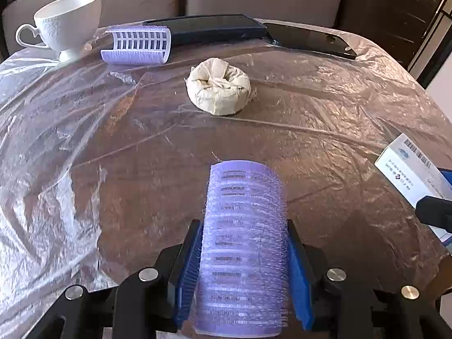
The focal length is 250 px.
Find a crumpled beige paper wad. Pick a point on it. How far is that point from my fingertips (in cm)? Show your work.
Where the fingertips would meet: at (240, 235), depth: about 13.1 cm
Crumpled beige paper wad: at (219, 91), depth: about 19.7 cm
Forward = object depth - fingertip depth = 19.7 - 13.1 = 6.6 cm
Right of the fingertips: about -1.7 cm
Down from the fingertips: about -9.8 cm
Total distance = sqrt(forward^2 + right^2 + down^2) = sqrt(6.6^2 + (-1.7)^2 + (-9.8)^2) = 11.9 cm
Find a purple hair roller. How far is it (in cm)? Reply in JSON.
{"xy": [243, 241], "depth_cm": 8.5}
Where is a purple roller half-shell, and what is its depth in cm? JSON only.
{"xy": [139, 43], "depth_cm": 22.1}
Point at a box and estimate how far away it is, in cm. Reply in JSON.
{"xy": [413, 176], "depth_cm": 13.0}
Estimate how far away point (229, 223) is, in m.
0.089
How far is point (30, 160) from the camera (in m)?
0.150
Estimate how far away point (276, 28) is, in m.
0.330
